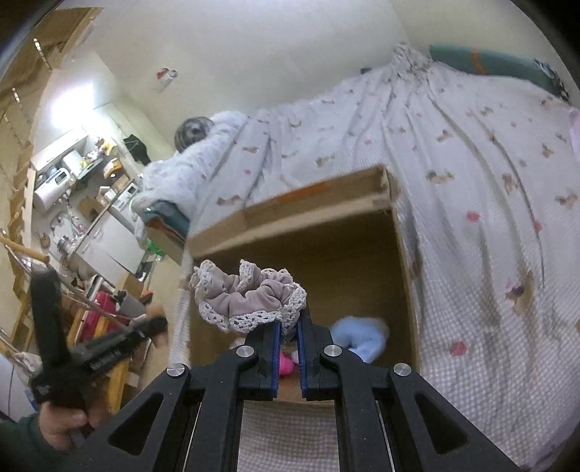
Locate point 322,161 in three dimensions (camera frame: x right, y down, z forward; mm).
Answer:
(99, -266, 612)

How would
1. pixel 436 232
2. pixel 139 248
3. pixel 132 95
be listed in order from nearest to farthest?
1. pixel 436 232
2. pixel 132 95
3. pixel 139 248

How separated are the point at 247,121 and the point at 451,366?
4.262ft

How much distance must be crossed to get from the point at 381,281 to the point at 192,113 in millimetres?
1806

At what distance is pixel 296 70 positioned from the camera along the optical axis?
1.19 meters

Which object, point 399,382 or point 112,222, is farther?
point 112,222

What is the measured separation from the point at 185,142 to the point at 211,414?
1.18m

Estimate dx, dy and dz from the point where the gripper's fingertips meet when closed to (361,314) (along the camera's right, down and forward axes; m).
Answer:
(0.096, 0.046, 0.147)

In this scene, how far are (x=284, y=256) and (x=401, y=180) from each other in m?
0.29

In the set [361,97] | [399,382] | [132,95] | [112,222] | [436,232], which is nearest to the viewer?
[399,382]

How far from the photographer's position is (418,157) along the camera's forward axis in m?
0.42

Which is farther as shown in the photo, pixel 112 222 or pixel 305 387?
pixel 112 222

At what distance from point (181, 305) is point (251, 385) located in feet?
1.77

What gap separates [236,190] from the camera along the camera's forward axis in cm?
69.3

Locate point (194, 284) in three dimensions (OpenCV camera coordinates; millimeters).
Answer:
(-57, 20, 126)

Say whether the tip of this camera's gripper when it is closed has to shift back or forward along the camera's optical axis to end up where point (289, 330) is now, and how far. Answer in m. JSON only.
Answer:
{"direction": "back", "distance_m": 0.019}

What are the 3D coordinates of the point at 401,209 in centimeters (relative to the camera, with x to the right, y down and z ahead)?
(20.0, -7.5, 35.6)

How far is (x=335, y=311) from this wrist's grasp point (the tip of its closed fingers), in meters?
0.18

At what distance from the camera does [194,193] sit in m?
0.70

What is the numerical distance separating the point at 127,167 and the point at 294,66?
2.63 m

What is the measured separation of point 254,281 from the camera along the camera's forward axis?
0.13m

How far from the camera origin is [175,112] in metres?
1.36

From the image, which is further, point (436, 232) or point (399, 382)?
point (436, 232)

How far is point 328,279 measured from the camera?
1.034ft

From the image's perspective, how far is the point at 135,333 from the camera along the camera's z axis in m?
0.17

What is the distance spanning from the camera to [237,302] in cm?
11.5

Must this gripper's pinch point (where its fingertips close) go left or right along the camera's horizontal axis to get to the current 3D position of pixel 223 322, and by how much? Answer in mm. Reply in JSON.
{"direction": "left", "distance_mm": 36}
